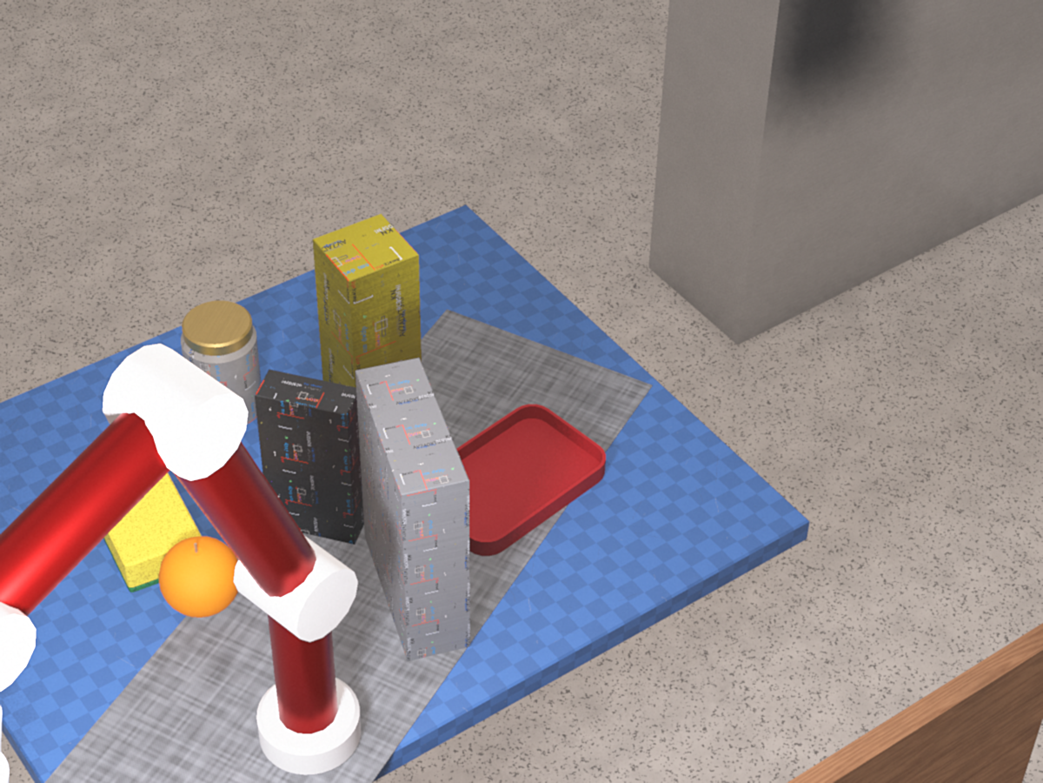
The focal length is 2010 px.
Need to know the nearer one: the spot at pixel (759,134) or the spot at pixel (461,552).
the spot at pixel (461,552)
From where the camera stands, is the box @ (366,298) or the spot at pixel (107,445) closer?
the spot at pixel (107,445)
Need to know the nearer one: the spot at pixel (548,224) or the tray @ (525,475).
the tray @ (525,475)
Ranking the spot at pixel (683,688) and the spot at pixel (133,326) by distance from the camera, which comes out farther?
the spot at pixel (133,326)
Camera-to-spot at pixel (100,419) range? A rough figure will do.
198 centimetres
